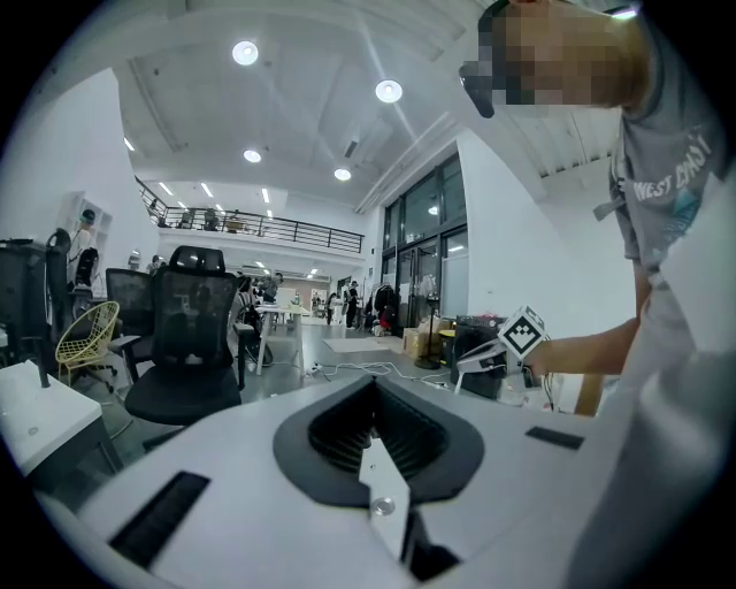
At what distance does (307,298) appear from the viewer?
7674 millimetres

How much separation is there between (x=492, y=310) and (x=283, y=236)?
6371mm

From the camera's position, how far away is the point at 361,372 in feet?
7.010

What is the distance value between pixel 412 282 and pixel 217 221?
22.231 feet

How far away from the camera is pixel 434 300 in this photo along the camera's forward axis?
255.9 cm

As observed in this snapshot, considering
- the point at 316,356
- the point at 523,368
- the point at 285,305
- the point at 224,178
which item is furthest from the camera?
the point at 224,178

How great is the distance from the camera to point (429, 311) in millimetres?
3793

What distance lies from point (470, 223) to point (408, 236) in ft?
7.119

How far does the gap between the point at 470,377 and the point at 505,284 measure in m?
1.375

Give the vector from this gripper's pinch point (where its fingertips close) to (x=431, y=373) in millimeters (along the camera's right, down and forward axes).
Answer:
(837, 1047, 2108)

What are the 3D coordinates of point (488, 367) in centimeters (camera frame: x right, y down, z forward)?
(24.2, 15.2, 30.4)

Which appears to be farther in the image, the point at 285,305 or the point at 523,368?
the point at 285,305

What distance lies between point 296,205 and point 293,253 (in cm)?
205.0

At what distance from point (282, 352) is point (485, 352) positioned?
9.318 feet

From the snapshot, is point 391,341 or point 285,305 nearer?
point 285,305

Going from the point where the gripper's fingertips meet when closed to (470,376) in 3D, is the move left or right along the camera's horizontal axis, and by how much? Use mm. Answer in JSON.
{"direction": "right", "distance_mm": 1120}

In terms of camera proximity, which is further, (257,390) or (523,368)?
(257,390)

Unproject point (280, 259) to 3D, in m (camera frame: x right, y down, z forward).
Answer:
(-3.402, -1.303, 6.026)

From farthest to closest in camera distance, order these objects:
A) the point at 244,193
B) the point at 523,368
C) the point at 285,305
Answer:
the point at 244,193
the point at 285,305
the point at 523,368

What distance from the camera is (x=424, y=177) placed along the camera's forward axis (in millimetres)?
4275

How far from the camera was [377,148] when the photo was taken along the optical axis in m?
4.158

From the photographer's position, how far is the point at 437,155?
3434 mm

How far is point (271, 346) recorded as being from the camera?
2.708 meters

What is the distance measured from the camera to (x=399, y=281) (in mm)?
5016

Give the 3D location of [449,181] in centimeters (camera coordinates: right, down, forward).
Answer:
(191.4, -277.1, 361.6)

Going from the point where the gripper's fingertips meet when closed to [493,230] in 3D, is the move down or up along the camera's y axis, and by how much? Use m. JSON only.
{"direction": "up", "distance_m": 1.026}

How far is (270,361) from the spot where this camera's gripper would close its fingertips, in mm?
2413
